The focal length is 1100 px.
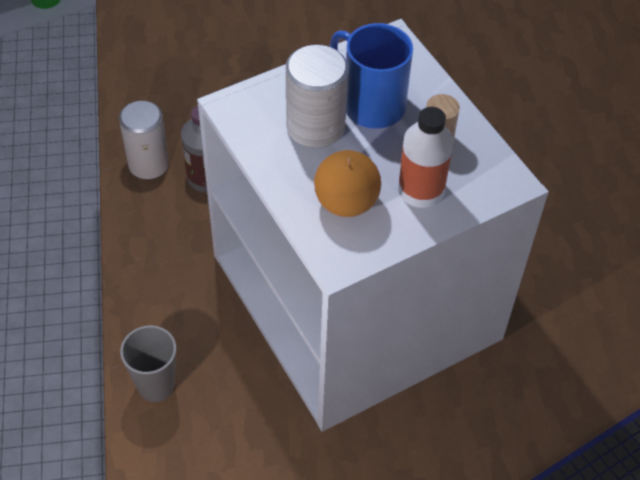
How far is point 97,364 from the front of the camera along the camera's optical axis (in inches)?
103.69

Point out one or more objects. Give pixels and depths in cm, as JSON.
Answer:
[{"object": "cup", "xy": [150, 357], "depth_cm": 155.0}, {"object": "can", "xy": [316, 95], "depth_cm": 127.7}]

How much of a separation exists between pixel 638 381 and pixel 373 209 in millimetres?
537

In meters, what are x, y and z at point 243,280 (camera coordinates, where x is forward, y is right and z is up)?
(1.654, -0.115, -0.061)

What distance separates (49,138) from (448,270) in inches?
76.27

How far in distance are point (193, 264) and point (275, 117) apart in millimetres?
379

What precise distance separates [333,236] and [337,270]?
0.048 metres

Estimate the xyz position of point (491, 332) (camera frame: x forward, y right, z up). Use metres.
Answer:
(1.575, 0.245, -0.132)

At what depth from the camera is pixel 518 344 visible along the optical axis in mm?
1614

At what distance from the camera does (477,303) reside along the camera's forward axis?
1470mm

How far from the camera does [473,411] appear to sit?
1550mm

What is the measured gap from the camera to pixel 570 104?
1886 millimetres

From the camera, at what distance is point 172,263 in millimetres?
1684

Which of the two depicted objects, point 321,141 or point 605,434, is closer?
point 321,141

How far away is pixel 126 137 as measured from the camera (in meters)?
1.699

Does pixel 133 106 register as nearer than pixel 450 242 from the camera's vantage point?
No

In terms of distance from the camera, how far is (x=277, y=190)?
1.320 m

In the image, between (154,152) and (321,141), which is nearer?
(321,141)
